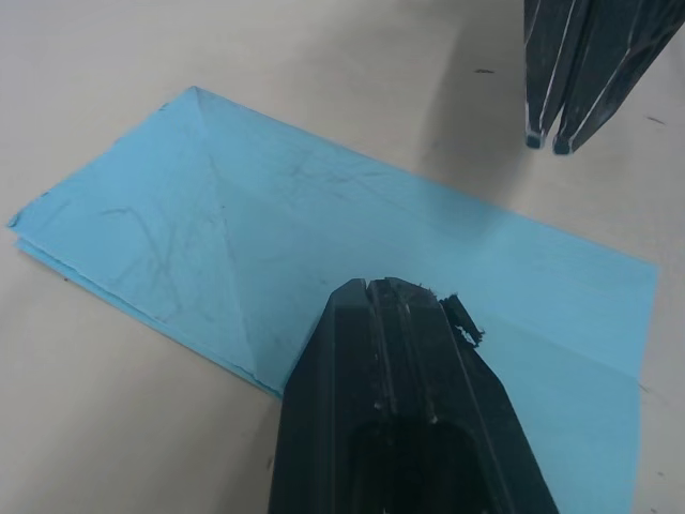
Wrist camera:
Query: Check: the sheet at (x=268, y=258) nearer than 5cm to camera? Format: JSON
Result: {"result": false}
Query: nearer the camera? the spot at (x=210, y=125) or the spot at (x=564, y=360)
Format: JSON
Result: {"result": "spot at (x=564, y=360)"}
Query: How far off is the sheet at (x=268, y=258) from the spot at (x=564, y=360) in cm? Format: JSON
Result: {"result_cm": 7.0}
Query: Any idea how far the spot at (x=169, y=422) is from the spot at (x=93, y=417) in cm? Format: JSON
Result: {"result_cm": 1.6}
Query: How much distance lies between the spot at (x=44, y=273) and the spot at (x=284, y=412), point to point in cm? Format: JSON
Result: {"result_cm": 7.8}
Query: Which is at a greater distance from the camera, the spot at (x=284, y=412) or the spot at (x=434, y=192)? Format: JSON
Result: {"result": "spot at (x=434, y=192)"}
